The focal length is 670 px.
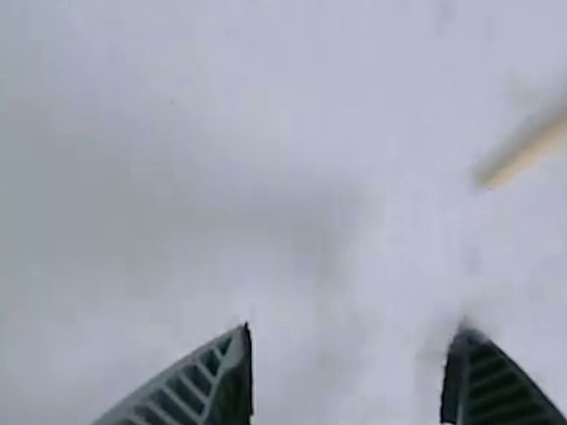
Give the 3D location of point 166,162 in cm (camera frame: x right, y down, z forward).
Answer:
(-2.8, -1.2, 16.1)

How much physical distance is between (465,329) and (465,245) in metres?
0.020

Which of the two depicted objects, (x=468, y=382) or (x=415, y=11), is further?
(x=415, y=11)

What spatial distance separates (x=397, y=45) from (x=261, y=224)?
52 mm

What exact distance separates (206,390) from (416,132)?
78 millimetres

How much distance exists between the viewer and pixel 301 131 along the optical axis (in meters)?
0.156

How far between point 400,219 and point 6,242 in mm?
98

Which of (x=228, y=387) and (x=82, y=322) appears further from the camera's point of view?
(x=82, y=322)

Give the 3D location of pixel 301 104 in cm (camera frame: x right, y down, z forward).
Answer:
(0.4, -2.5, 15.6)

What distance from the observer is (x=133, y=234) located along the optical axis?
0.164m

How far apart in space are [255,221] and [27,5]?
7.3cm

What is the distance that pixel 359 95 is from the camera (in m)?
0.154

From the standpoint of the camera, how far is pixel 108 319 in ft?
0.552

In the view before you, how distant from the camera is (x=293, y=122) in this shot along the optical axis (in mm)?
156

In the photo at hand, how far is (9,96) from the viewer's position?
163mm

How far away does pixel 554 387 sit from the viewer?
158mm

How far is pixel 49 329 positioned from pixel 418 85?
109mm

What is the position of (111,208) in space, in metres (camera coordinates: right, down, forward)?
(-0.042, -0.001, 0.164)

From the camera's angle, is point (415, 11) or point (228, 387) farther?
point (415, 11)

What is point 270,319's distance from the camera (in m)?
0.164

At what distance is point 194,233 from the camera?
0.163 metres
